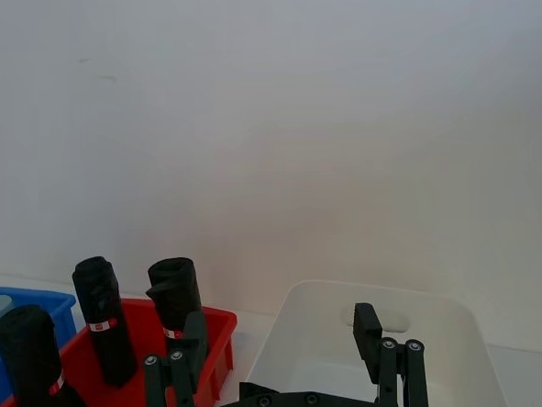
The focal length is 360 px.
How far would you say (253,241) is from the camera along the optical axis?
519 millimetres

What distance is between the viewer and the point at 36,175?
0.581 m

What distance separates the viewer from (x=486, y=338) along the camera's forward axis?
1.570 ft

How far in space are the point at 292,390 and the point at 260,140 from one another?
0.991 ft

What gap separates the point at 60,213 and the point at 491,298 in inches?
25.75

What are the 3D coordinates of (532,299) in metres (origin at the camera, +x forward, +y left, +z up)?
(0.441, -0.323, -0.119)

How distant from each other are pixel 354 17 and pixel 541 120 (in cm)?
22.2

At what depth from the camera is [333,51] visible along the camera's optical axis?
1.315ft

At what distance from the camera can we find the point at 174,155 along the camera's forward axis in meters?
0.503

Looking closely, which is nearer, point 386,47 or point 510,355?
point 386,47

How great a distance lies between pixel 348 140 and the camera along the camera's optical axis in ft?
1.415

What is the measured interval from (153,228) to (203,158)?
149 millimetres

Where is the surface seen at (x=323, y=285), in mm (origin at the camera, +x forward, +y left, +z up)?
(427, -62, -97)

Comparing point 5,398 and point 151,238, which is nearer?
point 5,398

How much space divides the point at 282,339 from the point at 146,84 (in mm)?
362

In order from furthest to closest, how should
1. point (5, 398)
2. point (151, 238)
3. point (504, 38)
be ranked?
point (151, 238) > point (5, 398) > point (504, 38)

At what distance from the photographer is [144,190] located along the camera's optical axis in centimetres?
53.7

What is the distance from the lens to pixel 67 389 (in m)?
0.339

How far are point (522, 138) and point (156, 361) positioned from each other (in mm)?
416

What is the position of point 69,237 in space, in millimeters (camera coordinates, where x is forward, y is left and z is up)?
(612, 344, -58)

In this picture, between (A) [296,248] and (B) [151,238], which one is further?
(B) [151,238]

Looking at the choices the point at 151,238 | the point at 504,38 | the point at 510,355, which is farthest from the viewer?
the point at 151,238

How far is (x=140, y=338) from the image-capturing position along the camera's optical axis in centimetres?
48.8
